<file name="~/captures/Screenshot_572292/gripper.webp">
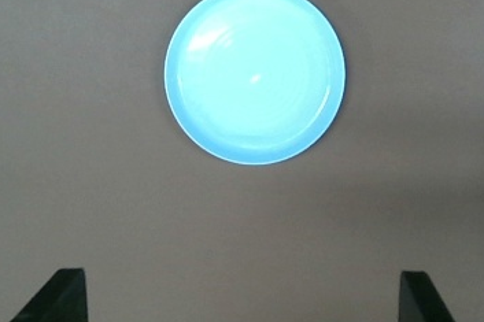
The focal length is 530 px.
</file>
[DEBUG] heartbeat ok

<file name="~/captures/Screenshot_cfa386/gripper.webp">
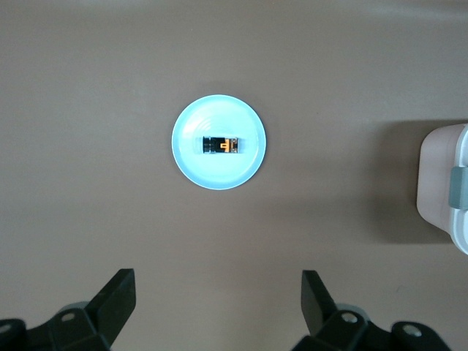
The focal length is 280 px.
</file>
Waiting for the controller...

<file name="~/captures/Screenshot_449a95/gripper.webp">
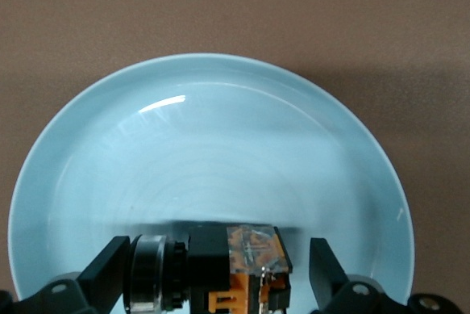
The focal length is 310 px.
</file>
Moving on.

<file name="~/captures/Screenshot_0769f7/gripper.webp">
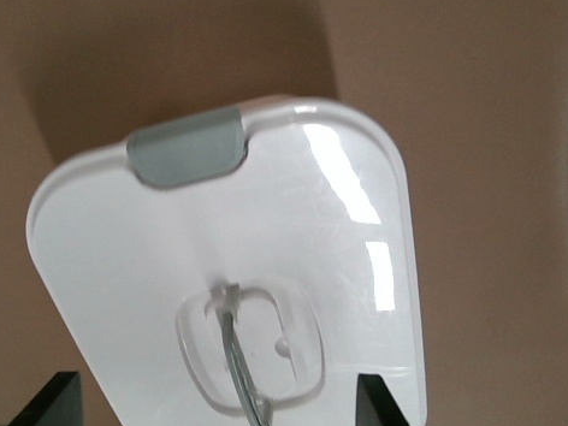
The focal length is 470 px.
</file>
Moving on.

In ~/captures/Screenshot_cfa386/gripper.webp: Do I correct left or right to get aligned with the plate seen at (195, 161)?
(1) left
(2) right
1
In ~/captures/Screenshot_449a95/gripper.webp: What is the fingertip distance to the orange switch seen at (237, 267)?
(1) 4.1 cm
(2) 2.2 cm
1
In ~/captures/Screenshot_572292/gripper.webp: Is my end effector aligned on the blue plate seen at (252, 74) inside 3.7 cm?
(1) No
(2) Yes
1
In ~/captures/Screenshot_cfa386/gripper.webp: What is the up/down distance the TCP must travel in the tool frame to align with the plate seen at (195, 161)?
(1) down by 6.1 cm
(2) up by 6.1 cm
2
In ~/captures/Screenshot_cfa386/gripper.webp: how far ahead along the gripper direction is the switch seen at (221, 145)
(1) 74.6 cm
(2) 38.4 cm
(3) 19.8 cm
2
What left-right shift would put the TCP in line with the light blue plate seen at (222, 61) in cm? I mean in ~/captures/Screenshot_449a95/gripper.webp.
right by 0.3 cm
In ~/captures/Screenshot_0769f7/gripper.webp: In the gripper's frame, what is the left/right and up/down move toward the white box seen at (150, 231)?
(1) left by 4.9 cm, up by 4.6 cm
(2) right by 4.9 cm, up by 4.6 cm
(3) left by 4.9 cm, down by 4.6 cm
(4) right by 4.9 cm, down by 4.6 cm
1
